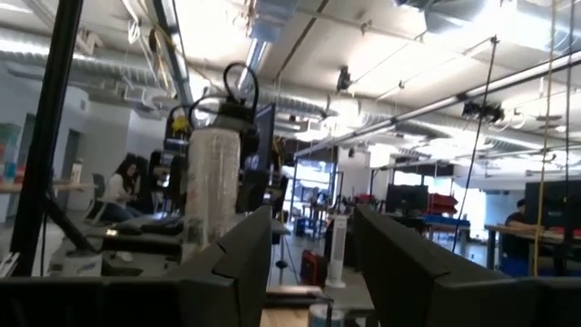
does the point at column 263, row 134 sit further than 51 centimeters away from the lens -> yes
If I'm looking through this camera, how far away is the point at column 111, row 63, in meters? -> It's roughly 3.788 meters from the lens.
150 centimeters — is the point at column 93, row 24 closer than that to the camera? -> no
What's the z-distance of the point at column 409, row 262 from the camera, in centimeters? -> Its depth is about 6.9 centimeters.
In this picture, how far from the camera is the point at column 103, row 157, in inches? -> Estimated at 199.8 inches.
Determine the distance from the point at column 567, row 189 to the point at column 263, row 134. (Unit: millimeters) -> Looks like 2576 millimeters.
